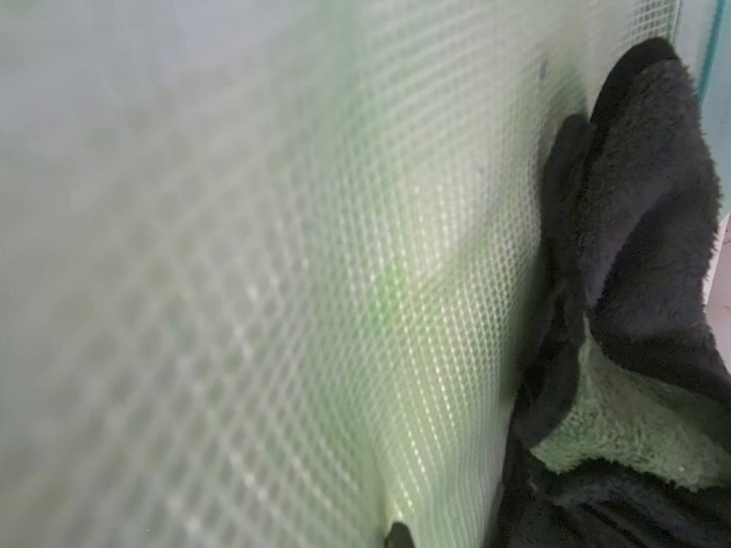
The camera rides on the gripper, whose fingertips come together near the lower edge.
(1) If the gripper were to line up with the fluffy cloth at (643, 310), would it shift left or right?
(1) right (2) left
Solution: 1
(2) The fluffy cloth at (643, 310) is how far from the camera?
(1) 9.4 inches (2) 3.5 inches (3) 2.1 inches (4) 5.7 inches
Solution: 4
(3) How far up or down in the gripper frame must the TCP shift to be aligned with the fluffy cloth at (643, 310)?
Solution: 0.7 inches up
